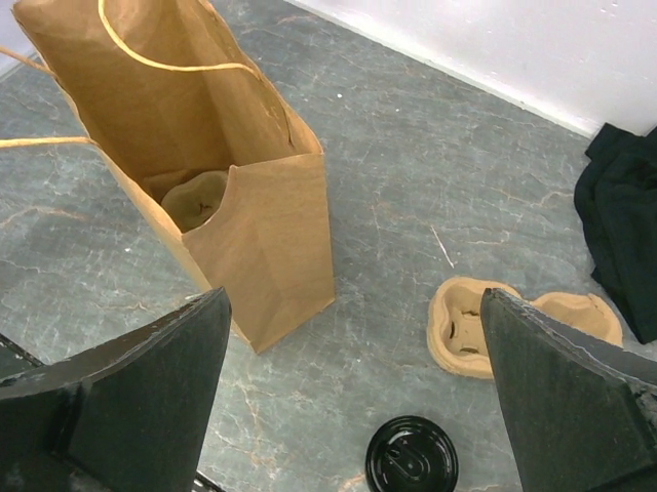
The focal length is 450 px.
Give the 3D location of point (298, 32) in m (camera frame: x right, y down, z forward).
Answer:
(-0.053, -0.383, 0.798)

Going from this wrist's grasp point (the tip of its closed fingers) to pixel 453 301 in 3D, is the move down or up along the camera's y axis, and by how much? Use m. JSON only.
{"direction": "down", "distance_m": 0.048}

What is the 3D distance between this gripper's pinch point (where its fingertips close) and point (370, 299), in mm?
429

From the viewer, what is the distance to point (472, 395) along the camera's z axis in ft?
1.701

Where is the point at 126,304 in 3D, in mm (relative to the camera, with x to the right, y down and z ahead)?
(-250, 74, 569)

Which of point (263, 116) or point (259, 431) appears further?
point (259, 431)

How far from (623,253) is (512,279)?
5.87 inches

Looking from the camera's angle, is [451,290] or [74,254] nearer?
[451,290]

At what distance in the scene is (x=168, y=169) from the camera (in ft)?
1.908

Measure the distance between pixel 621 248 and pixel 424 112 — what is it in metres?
0.358

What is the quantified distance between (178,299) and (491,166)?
49.0cm

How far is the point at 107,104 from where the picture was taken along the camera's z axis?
17.90 inches

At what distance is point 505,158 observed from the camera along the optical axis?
0.676m

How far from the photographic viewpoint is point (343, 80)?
0.746 meters

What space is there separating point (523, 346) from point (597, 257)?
582 mm

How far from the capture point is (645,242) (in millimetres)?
549

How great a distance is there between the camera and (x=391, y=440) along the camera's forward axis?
0.447 m

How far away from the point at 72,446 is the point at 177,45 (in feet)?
1.508

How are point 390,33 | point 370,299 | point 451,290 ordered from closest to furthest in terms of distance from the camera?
point 451,290 → point 370,299 → point 390,33

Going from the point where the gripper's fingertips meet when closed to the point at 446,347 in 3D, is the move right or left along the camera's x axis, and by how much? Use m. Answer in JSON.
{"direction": "right", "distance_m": 0.119}

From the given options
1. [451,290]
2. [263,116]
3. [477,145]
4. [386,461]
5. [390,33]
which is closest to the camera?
[263,116]

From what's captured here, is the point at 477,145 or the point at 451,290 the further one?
the point at 477,145

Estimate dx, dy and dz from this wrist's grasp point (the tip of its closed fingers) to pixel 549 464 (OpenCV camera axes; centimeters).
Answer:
(3.9, 3.1, -5.6)

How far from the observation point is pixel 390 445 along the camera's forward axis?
0.446 m

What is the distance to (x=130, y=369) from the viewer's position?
8.7 centimetres

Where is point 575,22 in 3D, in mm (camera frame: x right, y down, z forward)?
(354, -322, 609)

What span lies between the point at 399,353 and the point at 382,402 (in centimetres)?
6.3
